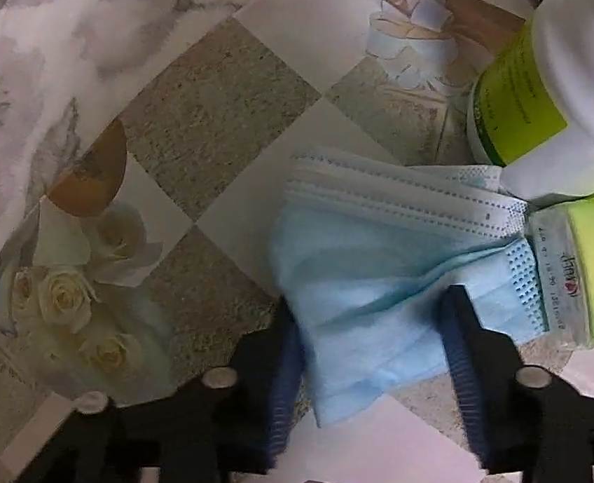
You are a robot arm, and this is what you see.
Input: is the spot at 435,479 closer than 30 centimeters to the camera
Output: yes
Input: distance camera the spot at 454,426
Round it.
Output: 13 centimeters
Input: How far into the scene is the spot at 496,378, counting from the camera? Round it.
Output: 8 centimeters
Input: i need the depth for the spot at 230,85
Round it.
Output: 14 centimeters
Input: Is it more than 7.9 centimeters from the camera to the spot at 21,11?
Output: yes
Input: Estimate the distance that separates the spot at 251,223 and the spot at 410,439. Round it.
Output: 9 centimeters
